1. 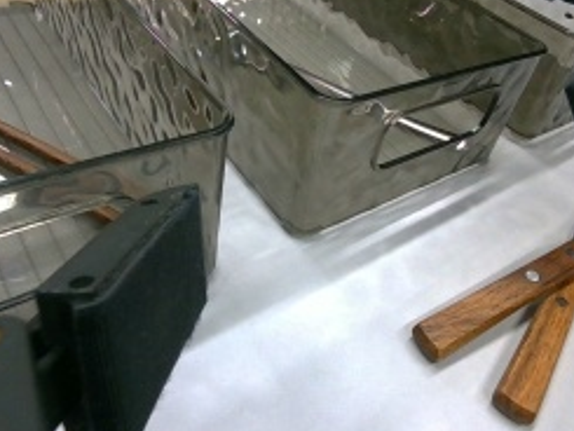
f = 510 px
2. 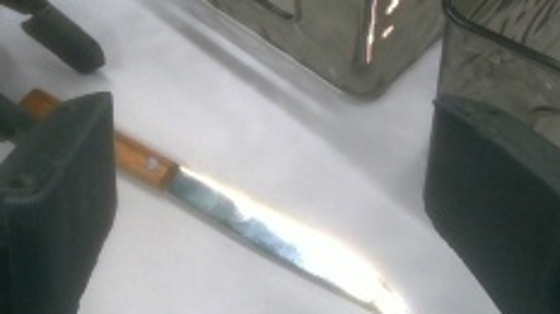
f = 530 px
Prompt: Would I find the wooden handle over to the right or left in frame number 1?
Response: right

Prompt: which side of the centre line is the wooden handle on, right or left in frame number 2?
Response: left

